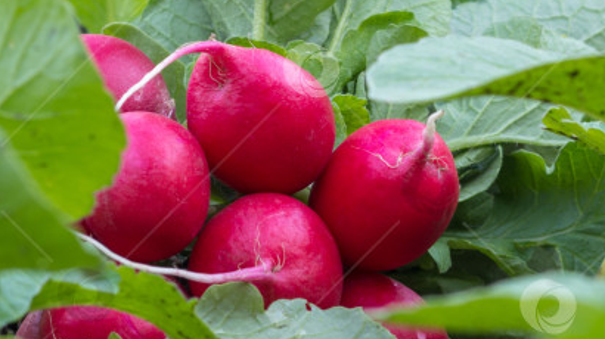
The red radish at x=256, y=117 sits 42 cm from the camera.
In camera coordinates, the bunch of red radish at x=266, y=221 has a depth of 42 cm.
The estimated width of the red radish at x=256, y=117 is 3 cm.
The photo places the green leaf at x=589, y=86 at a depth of 40 cm.
